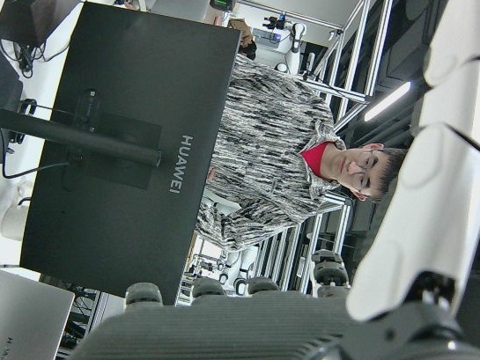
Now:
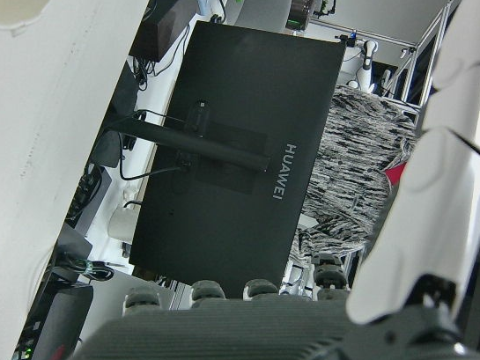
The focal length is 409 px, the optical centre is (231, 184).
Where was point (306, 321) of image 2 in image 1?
on the gripper
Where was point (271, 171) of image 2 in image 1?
[167, 164]
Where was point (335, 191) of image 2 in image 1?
[253, 175]
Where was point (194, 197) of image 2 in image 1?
[87, 193]
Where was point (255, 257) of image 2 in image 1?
[154, 253]
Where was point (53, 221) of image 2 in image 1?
out of view
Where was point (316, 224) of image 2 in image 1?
[239, 208]
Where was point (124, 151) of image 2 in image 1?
[12, 145]
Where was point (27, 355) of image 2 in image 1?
out of view
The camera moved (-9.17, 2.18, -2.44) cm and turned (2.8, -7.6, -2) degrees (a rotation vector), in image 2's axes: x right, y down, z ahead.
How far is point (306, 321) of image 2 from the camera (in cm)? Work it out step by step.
In image 1: it moves with the camera, so can't triangulate
Depth by eye ~ 9.8 cm
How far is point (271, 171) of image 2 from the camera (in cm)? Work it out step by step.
In image 1: (167, 164)
Lens distortion: small
With the camera's turn undone = (167, 164) rotated by (-2.8, 7.6, 2) degrees = (222, 183)
Parallax in x = 222 - 271 = -49 px
Pixels from centre = 222 - 231 = -9 px
Depth = (focal length * move right - pixels from centre * move ahead) / parallax = (409 * (-9.17) - (-9) * (-2.44)) / (-49) = (-3750.53 - 21.96) / (-49) = -3772.49 / (-49) = 77.0 cm
